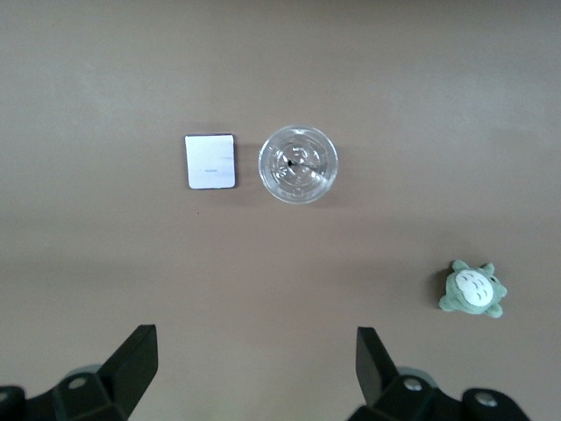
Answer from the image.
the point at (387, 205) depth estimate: 58.2 cm.
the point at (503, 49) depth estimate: 54.1 cm.
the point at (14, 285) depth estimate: 58.4 cm.
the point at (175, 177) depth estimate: 56.0 cm.
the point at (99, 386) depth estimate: 10.8 cm.
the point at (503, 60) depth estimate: 54.4 cm.
